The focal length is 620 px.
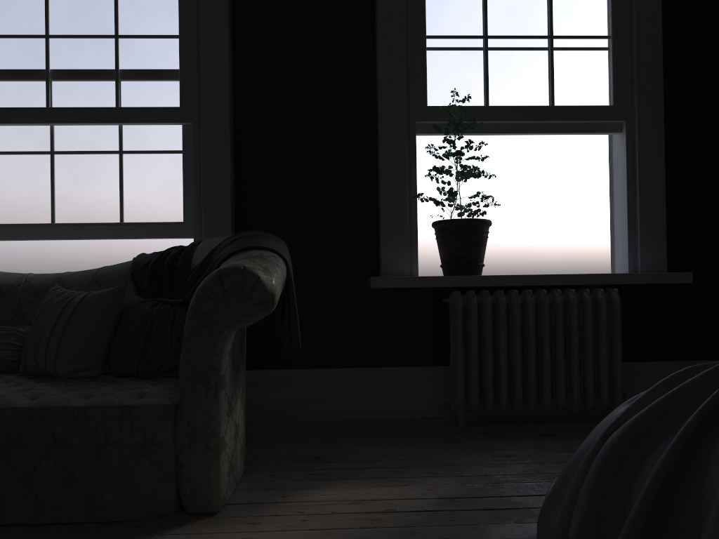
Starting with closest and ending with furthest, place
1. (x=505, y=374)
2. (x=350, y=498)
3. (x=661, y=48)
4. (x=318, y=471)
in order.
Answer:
1. (x=350, y=498)
2. (x=318, y=471)
3. (x=505, y=374)
4. (x=661, y=48)

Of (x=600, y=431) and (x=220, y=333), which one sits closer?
(x=600, y=431)

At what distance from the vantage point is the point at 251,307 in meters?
2.35

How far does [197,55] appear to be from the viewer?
12.9 feet

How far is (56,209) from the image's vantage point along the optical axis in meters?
3.94

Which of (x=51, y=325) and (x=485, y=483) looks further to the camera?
(x=51, y=325)

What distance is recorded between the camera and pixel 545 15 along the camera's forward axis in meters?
4.04

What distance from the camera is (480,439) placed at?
11.3 ft

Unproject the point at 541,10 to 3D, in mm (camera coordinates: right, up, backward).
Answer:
(1177, 1763, -4036)

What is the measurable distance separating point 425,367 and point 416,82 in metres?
1.83

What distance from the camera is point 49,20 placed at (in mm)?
3898

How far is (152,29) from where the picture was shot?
3928 millimetres

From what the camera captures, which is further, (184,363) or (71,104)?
(71,104)

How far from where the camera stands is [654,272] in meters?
3.99

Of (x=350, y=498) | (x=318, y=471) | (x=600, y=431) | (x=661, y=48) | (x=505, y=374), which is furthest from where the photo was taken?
(x=661, y=48)

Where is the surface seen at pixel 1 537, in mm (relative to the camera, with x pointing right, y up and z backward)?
(-1244, -889, -2160)

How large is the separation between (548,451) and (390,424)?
3.37ft

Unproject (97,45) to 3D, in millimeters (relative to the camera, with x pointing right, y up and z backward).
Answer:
(-1648, 1483, -3911)

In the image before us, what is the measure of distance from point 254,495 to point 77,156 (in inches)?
101

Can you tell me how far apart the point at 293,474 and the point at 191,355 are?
85cm

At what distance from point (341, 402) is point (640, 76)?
285cm

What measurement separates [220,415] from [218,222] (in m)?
1.78

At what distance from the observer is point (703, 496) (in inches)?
49.3
